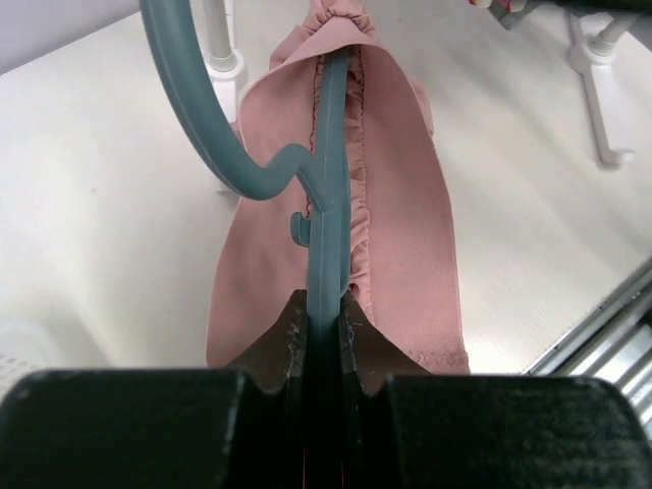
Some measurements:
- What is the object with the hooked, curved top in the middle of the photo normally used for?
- It looks like a clothes hanger, which is normally used for hanging up clothes.
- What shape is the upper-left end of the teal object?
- A curved hook
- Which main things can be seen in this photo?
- A teal hanger, pink fabric, black gripper parts, white stand parts
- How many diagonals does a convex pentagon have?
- A convex pentagon has five diagonals.
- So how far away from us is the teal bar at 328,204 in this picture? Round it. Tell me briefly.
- The teal bar at 328,204 sits about 13 cm away.
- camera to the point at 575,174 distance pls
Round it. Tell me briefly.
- Roughly 53 cm.
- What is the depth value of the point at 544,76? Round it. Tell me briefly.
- Roughly 58 cm.
